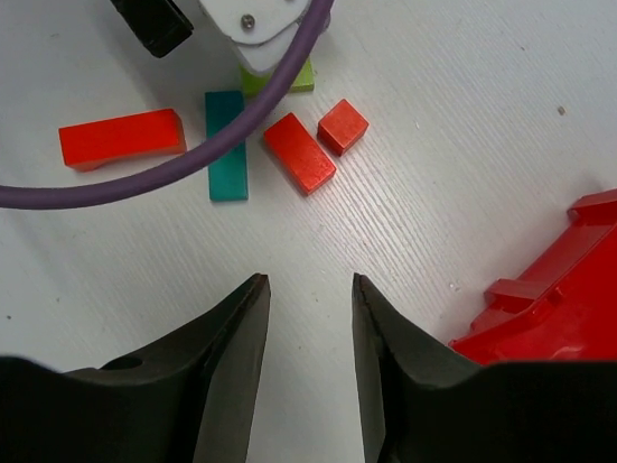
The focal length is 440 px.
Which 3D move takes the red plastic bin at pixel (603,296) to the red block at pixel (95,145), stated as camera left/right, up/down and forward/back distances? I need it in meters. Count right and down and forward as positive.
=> -0.357, -0.104, -0.038
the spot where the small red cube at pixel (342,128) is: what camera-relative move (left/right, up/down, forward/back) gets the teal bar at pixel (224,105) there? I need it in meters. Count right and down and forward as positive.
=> +0.081, +0.018, -0.009
